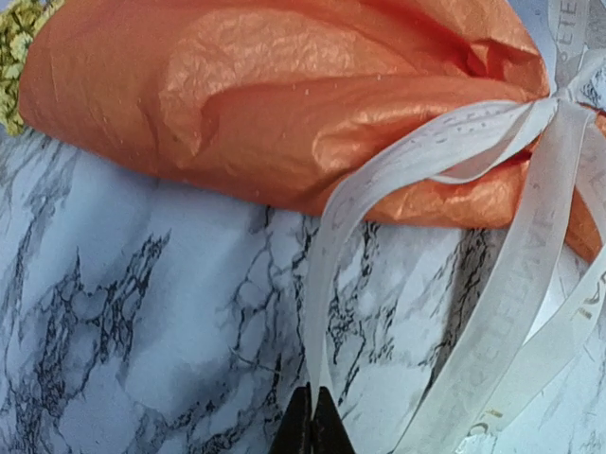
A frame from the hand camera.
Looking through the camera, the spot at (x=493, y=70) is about 11.3 cm away.
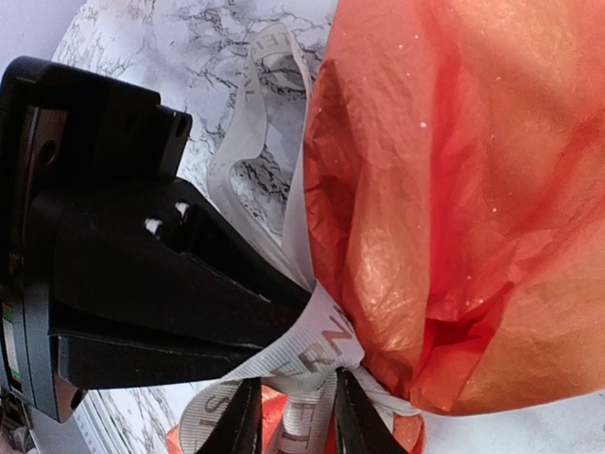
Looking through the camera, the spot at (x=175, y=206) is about 9.2 cm away.
